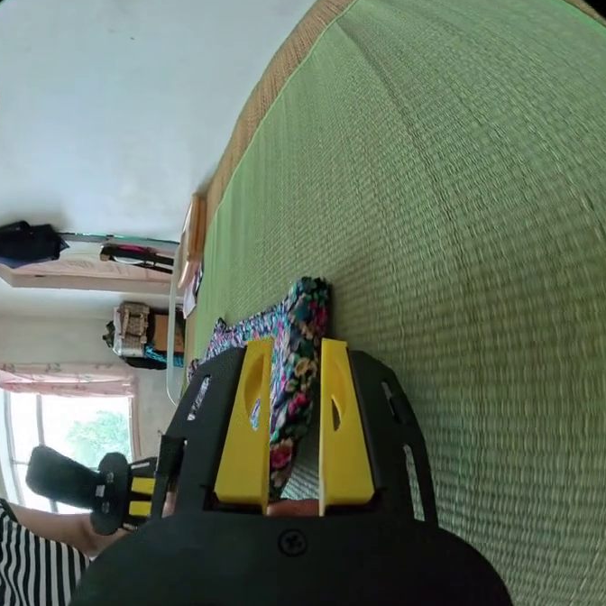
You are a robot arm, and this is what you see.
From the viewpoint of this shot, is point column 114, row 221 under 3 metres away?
yes

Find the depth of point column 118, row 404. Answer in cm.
308.4

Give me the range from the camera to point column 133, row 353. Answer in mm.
2795

